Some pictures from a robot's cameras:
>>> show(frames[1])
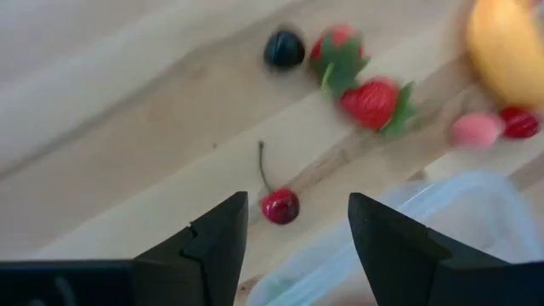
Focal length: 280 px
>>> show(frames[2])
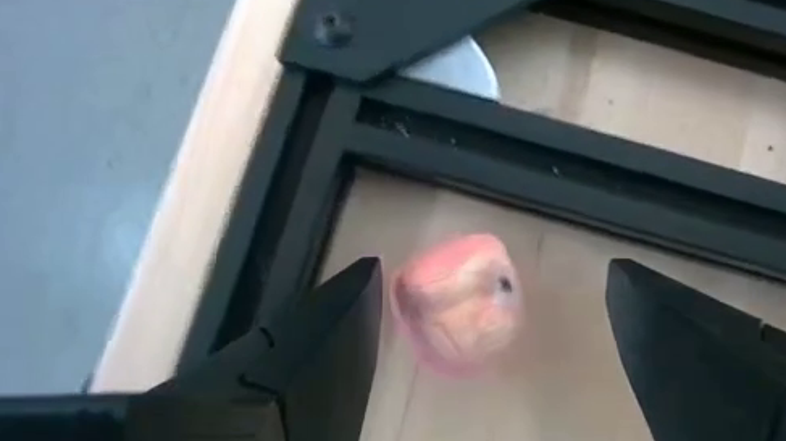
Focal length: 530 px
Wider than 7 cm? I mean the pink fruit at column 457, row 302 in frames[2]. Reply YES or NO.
NO
